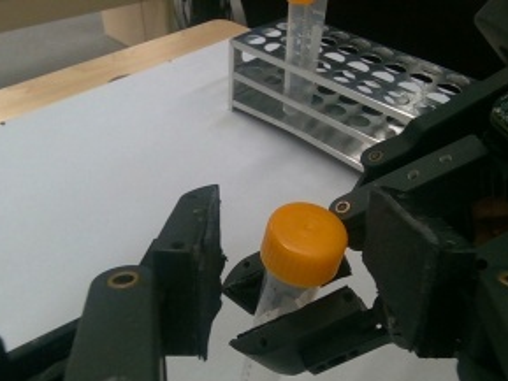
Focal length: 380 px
> Am I right that the cap at (304, 241) is wider than 0.85 centimetres?
a. Yes
b. No
a. Yes
> What's the camera depth reading for the cap at (304, 241)?
a. 10 centimetres
b. 7 centimetres
a. 10 centimetres
